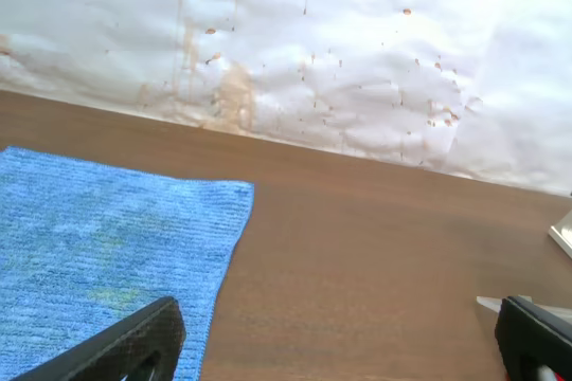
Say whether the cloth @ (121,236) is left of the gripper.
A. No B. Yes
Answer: B. Yes
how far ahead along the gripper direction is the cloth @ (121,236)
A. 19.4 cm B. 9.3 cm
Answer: A. 19.4 cm
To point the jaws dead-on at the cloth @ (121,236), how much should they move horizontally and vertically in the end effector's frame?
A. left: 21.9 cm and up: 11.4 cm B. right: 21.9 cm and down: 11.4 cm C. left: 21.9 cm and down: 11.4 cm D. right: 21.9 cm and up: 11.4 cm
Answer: C. left: 21.9 cm and down: 11.4 cm
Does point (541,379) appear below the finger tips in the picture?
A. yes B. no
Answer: A. yes
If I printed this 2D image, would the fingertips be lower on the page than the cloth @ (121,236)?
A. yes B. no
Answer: A. yes
